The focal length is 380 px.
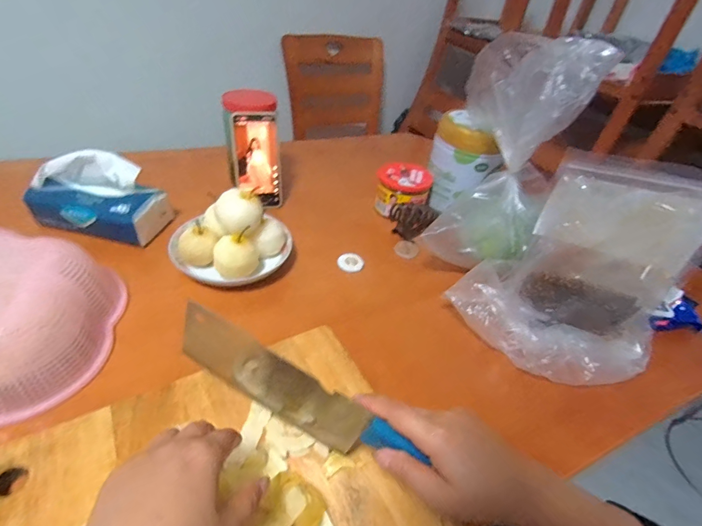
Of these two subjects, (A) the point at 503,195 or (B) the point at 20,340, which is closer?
(B) the point at 20,340

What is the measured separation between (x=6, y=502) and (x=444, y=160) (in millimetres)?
691

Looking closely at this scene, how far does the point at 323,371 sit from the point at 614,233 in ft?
1.289

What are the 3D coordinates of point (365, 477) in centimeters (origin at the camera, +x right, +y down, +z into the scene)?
(1.3, 19.7, 34.9)

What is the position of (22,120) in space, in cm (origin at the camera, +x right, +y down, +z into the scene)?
(-91.7, -40.0, 106.2)

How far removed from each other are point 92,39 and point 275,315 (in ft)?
3.730

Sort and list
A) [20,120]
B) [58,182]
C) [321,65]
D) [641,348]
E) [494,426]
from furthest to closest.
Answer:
[321,65] > [20,120] > [58,182] > [641,348] > [494,426]

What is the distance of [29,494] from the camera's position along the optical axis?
306mm

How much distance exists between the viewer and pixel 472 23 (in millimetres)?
1378

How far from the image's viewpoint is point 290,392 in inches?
14.87

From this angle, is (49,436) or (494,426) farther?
(494,426)

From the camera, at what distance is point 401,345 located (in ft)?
1.664

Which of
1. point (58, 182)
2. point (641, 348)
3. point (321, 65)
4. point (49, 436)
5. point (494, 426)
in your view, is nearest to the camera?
point (49, 436)

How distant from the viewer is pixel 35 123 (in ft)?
3.548

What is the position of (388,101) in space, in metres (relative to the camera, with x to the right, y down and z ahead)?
(0.176, -0.750, 1.761)

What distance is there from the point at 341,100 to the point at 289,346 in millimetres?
1249

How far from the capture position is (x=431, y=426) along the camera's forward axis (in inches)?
10.81

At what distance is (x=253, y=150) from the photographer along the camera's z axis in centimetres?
64.6

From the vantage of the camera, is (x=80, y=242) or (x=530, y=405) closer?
(x=530, y=405)

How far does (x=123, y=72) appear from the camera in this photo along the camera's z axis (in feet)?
3.887

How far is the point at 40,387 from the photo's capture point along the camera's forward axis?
37.7 centimetres

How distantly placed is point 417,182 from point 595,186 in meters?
0.300

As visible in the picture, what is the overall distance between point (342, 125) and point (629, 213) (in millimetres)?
1222
